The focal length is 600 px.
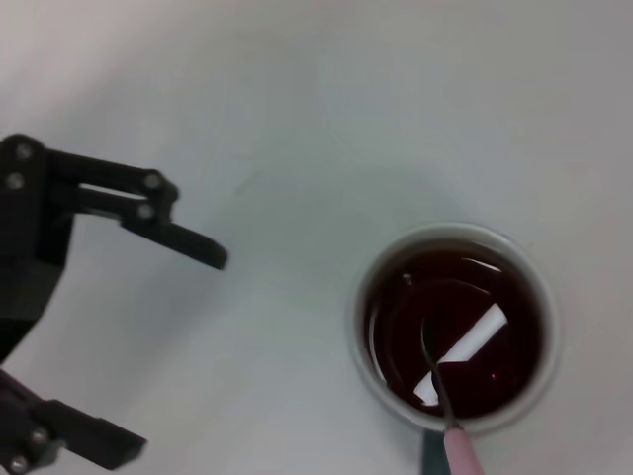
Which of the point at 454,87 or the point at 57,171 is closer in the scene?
the point at 57,171

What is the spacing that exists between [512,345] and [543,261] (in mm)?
56

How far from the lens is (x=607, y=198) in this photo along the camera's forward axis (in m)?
0.309

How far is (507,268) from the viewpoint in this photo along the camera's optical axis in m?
0.249

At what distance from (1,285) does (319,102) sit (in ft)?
0.706

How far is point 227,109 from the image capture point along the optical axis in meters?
0.363

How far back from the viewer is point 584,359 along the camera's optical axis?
0.294 m

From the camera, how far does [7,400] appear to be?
173mm

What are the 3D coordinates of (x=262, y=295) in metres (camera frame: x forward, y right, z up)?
(0.332, -0.034, -0.031)

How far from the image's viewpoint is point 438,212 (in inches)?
12.77

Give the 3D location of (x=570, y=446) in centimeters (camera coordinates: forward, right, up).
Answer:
(28.6, 11.7, -9.8)

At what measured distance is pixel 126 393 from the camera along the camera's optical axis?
1.096 ft

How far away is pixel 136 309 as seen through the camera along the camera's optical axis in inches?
13.56

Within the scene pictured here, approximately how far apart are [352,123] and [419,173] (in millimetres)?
50

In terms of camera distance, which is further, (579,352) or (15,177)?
(579,352)

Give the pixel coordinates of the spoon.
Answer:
(462,458)

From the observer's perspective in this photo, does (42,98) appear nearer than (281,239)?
No

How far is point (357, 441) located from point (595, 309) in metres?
0.136
